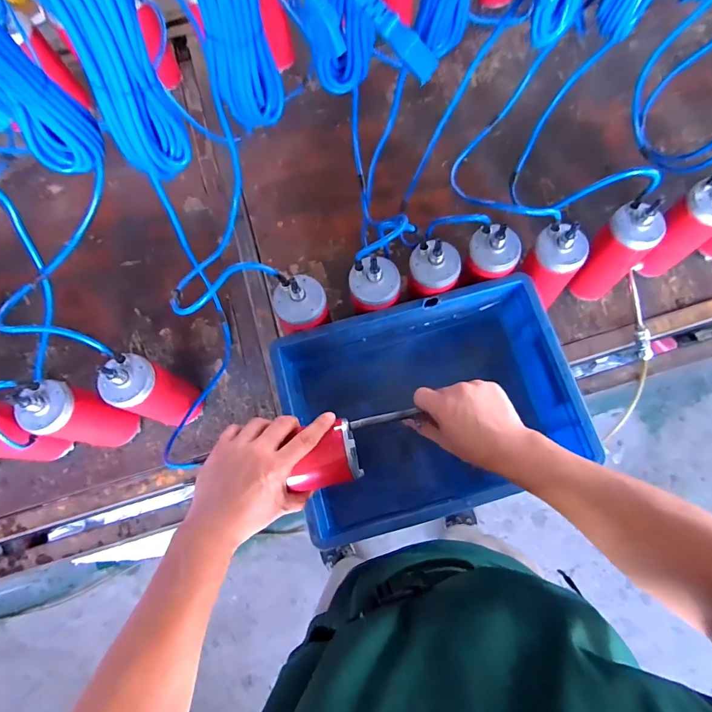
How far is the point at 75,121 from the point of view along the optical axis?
1.520 feet

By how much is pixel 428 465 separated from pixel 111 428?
563 mm

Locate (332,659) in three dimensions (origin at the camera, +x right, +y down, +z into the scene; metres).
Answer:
(-0.019, 0.253, 0.323)

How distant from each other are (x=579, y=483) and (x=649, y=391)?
1.35 metres

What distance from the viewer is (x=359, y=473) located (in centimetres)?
49.1

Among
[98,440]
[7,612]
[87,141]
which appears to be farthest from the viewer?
[7,612]

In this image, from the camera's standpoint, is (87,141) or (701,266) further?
(701,266)

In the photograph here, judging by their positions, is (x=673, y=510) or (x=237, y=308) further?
(x=237, y=308)

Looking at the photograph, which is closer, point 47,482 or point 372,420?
point 372,420

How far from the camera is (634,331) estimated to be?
0.68 metres

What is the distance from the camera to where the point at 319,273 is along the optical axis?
782 millimetres

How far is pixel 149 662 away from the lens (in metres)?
0.33

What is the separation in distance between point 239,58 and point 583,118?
0.74 metres

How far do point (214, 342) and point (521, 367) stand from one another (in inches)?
21.56

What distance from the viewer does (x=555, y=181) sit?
0.83 metres

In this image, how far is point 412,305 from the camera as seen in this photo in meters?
0.59

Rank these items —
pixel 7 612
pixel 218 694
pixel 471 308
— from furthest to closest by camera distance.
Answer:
pixel 7 612
pixel 218 694
pixel 471 308

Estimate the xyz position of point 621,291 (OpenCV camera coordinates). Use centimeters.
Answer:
(48.2, -11.6, 71.9)

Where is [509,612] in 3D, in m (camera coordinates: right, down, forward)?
(0.132, 0.219, 0.328)

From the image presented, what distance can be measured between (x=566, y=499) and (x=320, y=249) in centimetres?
61.0

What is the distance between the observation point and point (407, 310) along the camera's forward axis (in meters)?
0.59

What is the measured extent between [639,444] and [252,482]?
4.785 ft

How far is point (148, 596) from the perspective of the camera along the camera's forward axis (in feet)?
1.17
